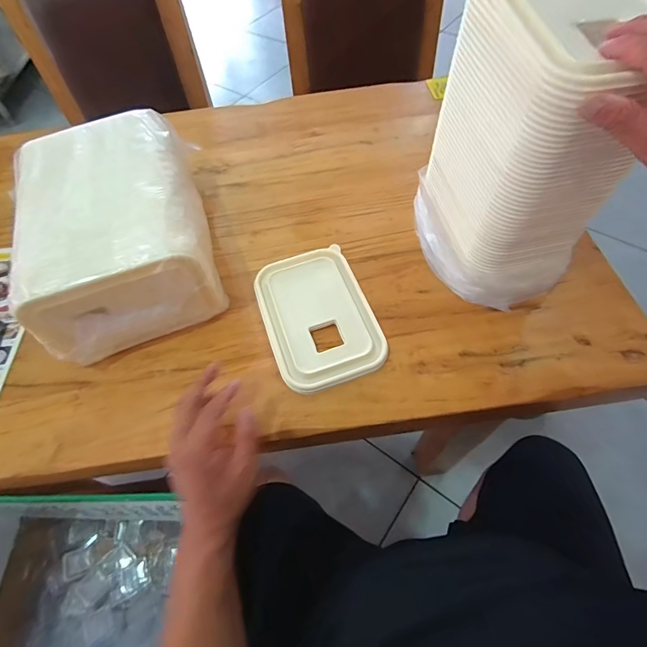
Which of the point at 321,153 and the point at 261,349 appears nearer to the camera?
the point at 261,349

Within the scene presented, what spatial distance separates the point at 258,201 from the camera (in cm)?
63.5

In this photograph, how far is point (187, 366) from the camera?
0.484 meters

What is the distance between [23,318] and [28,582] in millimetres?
456

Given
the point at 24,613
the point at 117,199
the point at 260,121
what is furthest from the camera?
the point at 260,121

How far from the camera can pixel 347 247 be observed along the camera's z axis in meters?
0.565

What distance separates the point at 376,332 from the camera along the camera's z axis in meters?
0.478

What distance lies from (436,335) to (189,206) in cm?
34.5

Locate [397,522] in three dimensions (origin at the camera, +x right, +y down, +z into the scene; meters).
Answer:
(0.206, 0.552, 1.066)

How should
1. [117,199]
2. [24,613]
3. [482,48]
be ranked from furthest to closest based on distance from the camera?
1. [24,613]
2. [117,199]
3. [482,48]

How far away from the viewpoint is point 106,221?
1.356 ft

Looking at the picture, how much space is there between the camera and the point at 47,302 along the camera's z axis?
0.388 metres

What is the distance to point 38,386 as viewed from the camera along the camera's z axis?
0.478 m

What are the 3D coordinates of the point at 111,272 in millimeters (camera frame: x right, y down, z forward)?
(-217, -52, 386)

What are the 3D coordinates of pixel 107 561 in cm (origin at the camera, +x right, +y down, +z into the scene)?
(-33.6, 36.8, 59.0)

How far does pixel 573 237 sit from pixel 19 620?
90.3 cm

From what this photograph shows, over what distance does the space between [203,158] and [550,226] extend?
22.45 inches

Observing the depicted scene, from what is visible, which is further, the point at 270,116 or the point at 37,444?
the point at 270,116

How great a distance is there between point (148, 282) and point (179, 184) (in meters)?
0.137

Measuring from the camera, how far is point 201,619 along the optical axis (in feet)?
1.001

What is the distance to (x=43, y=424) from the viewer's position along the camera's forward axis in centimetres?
44.8

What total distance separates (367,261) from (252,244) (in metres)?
0.178

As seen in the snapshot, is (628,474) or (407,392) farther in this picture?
(628,474)
